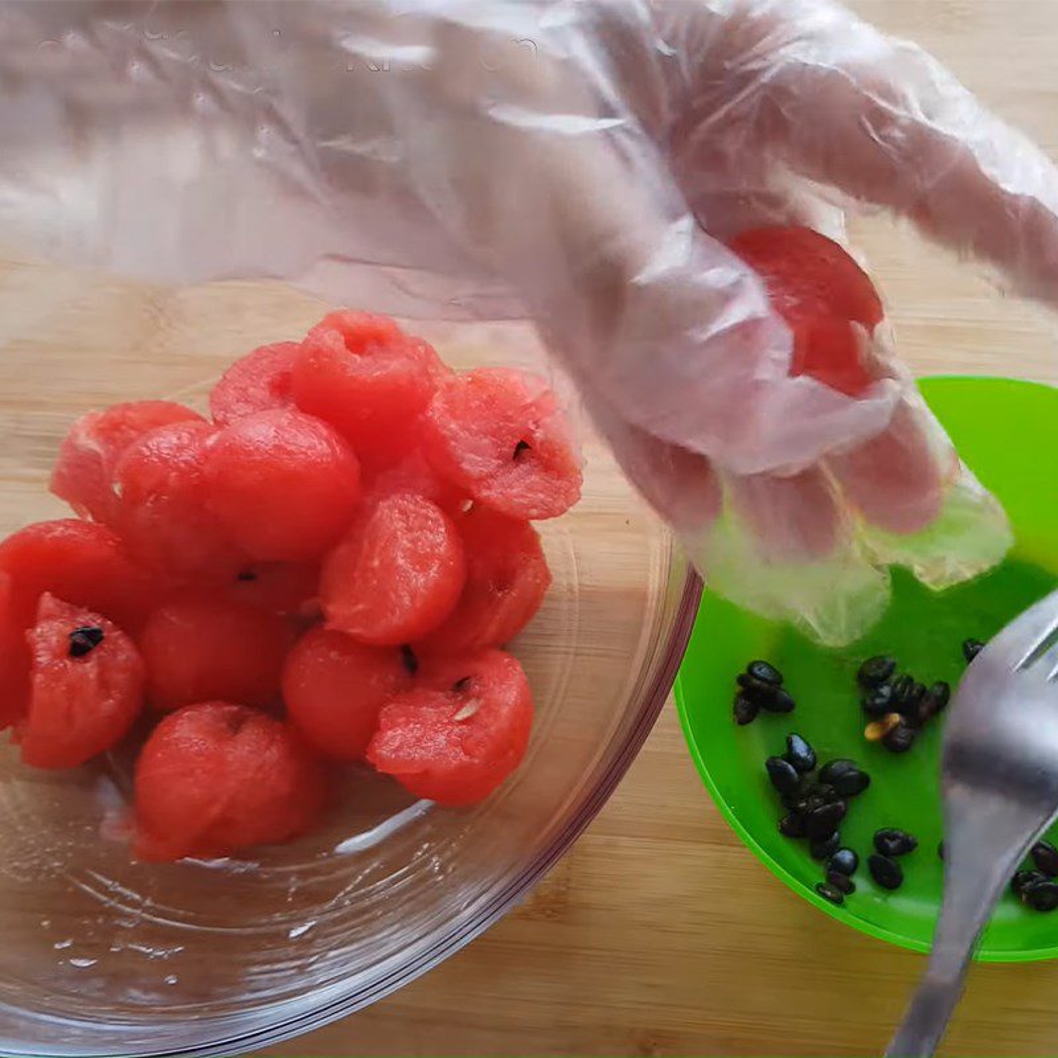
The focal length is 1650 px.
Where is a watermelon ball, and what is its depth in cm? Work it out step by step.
Pixel: (222, 784)
Edges: (135, 799), (322, 769)
Apparent size = sqrt((322 - 135)^2 + (799 - 769)^2) = 189 px
Real size: about 3.0 cm
Distance = focal length * real size / apparent size = 1650 * 3.0 / 189 = 26.2 cm
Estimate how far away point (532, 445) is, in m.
0.270
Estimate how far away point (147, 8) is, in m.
0.242
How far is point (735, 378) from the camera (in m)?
0.238
